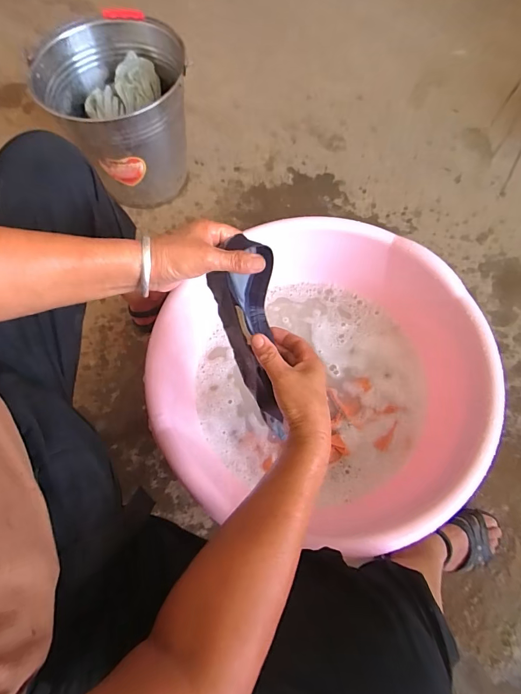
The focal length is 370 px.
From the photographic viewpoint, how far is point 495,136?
3.331 feet

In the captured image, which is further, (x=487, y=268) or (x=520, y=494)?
(x=487, y=268)

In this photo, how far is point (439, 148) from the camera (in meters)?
1.00

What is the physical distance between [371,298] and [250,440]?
0.40 metres

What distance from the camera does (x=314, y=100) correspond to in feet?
3.55

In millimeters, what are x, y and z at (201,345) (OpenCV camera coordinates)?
(-122, -3, 750)

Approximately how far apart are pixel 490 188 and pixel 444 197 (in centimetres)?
11.9

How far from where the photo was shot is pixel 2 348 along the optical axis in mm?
410

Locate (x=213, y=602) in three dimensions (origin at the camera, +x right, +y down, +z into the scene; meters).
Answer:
(-0.035, 0.193, 0.277)

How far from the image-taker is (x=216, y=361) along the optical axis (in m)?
0.75

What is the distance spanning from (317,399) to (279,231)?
0.44m

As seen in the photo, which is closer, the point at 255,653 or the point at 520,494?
the point at 255,653

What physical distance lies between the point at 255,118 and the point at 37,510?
3.698 ft

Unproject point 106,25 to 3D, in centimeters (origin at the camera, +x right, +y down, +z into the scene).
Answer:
(-33.4, -69.6, 78.1)

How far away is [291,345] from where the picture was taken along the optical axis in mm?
454

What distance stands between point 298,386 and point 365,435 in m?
0.37

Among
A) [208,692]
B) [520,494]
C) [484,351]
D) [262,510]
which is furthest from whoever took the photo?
[520,494]

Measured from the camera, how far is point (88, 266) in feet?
1.12

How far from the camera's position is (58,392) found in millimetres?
421

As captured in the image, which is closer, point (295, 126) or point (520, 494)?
point (520, 494)

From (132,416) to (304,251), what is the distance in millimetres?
501

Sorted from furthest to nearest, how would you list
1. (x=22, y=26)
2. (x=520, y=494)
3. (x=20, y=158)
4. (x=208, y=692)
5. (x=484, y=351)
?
1. (x=22, y=26)
2. (x=520, y=494)
3. (x=484, y=351)
4. (x=20, y=158)
5. (x=208, y=692)

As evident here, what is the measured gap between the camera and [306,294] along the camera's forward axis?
2.645ft
